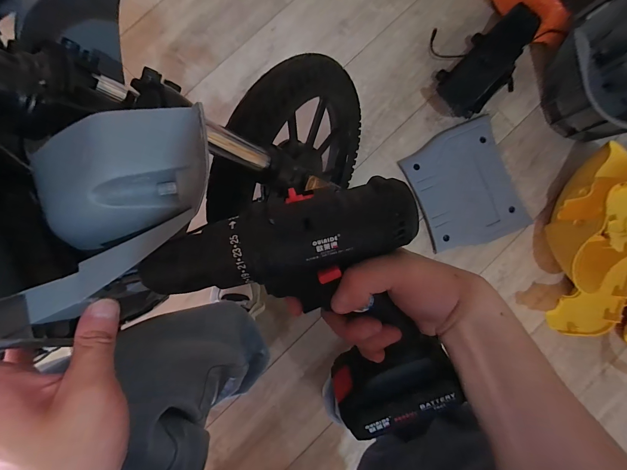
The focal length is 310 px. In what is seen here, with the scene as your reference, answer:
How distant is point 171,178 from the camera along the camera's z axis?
204 mm

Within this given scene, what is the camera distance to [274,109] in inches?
15.38

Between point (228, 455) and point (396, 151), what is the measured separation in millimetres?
826

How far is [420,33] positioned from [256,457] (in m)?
1.088

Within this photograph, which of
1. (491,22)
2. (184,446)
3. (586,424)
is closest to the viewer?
(586,424)

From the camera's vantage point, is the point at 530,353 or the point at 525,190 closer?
the point at 530,353

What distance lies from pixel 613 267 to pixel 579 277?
0.117 metres

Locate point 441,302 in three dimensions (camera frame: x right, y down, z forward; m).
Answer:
(0.090, 0.047, 0.219)

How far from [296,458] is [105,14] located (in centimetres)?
89.5

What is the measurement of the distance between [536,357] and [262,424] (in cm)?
71.1

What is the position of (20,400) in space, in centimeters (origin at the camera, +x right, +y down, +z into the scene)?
(-14.8, 8.4, 15.9)

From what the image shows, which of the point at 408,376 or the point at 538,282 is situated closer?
the point at 408,376

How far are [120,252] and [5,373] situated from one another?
80 mm

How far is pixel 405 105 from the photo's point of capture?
770 mm

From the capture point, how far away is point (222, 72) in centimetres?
73.1

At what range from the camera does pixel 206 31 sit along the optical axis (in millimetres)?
743

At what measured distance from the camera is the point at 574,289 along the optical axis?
0.718 meters

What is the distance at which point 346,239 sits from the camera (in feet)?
0.634

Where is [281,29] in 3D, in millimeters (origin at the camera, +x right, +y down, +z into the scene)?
(-75, -490, 749)

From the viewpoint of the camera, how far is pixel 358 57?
76.2 cm

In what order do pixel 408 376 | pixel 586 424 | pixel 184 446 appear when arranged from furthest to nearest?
pixel 184 446 > pixel 408 376 > pixel 586 424

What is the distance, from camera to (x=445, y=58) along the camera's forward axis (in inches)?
30.08

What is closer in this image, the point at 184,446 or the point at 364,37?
the point at 184,446
